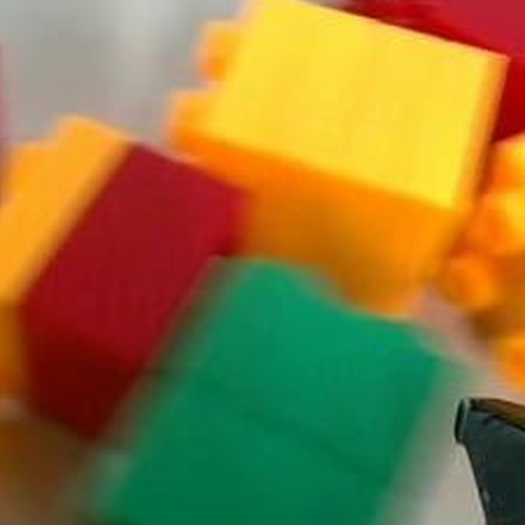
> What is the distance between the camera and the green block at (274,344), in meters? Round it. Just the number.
0.11
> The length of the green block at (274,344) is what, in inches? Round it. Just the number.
1
